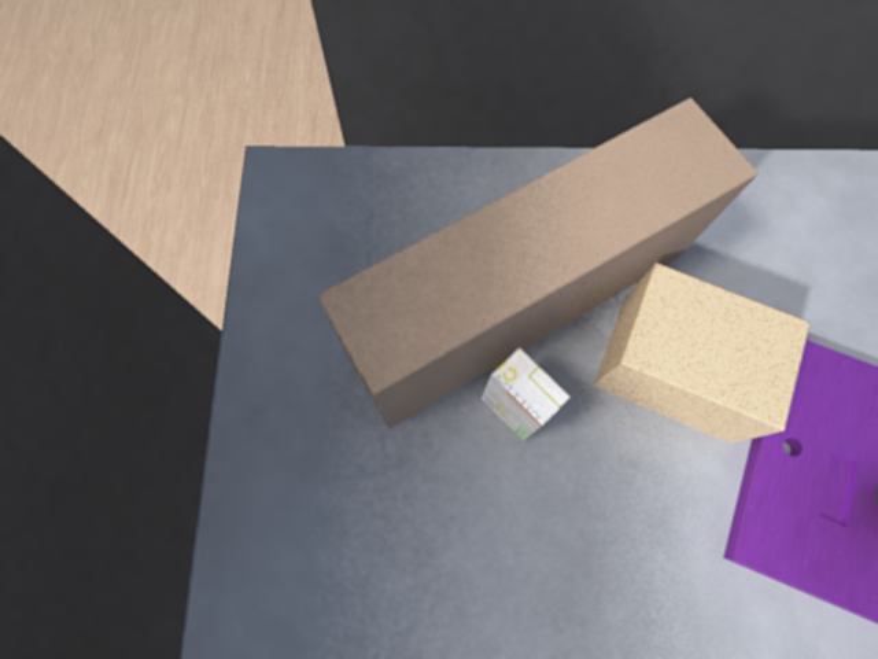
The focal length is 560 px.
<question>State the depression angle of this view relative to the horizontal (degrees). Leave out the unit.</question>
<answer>72</answer>
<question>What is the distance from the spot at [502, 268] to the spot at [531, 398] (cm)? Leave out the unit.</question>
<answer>6</answer>
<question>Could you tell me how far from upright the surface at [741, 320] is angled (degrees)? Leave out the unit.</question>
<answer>90</answer>
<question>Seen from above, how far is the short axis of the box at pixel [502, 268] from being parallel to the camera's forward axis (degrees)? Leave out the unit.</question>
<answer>31</answer>
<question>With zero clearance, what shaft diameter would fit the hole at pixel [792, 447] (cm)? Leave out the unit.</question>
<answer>1</answer>
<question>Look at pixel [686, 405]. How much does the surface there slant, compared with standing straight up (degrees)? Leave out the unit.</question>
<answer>0</answer>
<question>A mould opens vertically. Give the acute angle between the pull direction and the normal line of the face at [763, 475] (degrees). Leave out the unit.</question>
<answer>0</answer>
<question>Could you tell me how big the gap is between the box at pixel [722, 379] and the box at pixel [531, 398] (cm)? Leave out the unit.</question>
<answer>3</answer>
